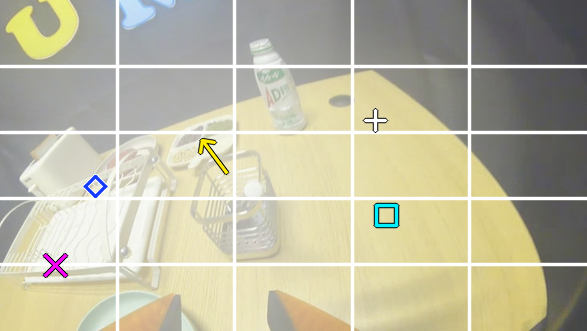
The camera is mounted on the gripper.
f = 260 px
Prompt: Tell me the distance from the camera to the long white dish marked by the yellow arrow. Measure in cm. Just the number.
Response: 52.5

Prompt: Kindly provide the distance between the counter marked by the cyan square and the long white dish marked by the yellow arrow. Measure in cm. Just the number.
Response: 39.9

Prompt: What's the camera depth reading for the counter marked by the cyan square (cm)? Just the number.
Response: 29.8

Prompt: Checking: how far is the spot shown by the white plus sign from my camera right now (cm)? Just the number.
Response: 46.8

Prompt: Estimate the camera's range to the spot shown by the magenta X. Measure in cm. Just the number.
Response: 31.0

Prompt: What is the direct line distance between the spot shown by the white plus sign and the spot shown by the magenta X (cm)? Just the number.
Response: 69.1

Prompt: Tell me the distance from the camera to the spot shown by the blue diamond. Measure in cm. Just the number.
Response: 51.6

